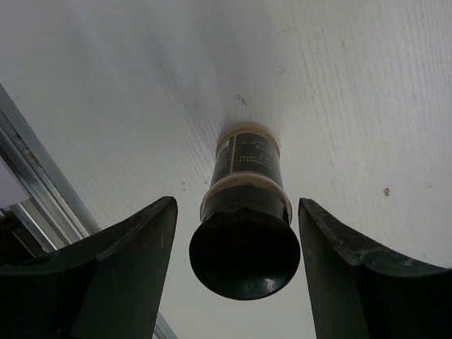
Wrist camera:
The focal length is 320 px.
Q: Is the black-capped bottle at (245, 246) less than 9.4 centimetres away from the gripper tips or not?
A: Yes.
